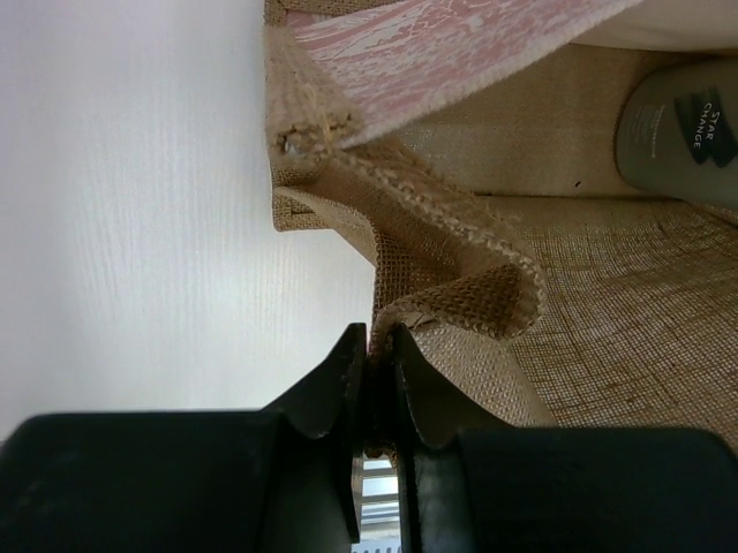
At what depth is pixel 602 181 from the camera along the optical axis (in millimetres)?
348

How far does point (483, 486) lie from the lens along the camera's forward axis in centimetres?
3.9

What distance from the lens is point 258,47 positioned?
27.5 centimetres

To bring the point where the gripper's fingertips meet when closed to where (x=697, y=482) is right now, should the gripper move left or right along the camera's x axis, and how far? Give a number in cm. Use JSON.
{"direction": "right", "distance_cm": 2.2}

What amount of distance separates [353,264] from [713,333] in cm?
22.7

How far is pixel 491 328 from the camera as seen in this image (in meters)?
0.12

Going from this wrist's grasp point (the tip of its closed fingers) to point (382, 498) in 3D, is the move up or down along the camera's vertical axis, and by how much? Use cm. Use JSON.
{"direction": "down", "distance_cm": 18.4}

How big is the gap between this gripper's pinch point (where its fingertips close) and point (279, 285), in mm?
194

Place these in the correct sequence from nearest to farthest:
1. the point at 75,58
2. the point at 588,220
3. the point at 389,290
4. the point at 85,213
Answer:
the point at 389,290
the point at 75,58
the point at 85,213
the point at 588,220

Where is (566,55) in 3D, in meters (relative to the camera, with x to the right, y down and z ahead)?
(0.135, -0.156, 0.314)

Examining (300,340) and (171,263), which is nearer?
(171,263)

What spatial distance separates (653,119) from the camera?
30.9cm

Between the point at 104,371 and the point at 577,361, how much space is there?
32.4 centimetres

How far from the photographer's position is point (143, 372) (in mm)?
334

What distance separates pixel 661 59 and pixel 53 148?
412 mm

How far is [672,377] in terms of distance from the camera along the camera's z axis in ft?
0.78

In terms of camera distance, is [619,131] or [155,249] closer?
[155,249]

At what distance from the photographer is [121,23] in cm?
25.9

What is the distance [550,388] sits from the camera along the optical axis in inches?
9.69

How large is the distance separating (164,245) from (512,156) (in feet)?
0.84

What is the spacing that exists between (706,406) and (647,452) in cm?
24.4

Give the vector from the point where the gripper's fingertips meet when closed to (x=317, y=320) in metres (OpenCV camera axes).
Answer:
(-0.045, 0.014, 0.196)

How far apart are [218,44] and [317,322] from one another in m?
0.20

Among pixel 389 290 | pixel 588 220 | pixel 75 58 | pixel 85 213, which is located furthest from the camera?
pixel 588 220

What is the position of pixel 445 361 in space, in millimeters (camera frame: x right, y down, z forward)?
(28, 34, 181)

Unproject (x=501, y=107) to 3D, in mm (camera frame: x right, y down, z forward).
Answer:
(89, -120, 316)

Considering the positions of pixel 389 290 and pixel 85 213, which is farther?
pixel 85 213
